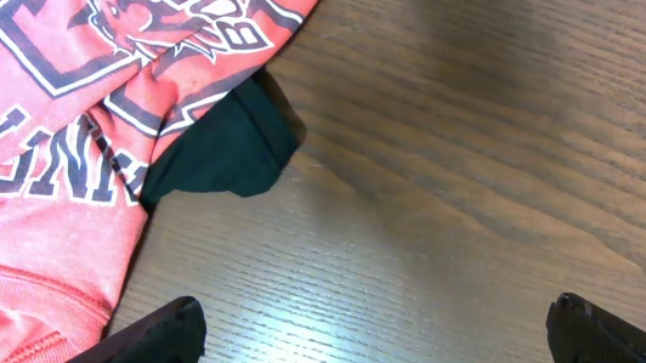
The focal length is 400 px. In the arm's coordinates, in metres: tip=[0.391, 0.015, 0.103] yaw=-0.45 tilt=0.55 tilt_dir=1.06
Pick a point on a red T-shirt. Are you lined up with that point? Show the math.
Red T-shirt: pixel (126, 37)
Where the gripper would land: (366, 261)
Offset right in the image ≈ -0.116 m
Offset up in the image ≈ 0.107 m
Image right, in the arm's axes = (cos(yaw), sin(yaw)) = (cos(-0.45), sin(-0.45)) = (0.900, -0.435)
Image up, in the arm's axes = (-sin(yaw), cos(yaw)) = (0.435, 0.900)
Move = offset right × image right + offset up × image up = -0.116 × (0.900, -0.435) + 0.107 × (0.435, 0.900) = (-0.058, 0.147) m
Goal = tip + move = (0.391, 0.015) + (-0.058, 0.147) = (0.333, 0.162) m
Length of the move = √((-0.058)² + 0.147²) = 0.158 m
Lined up (within 0.02 m)? 0.158 ≥ 0.02, so no
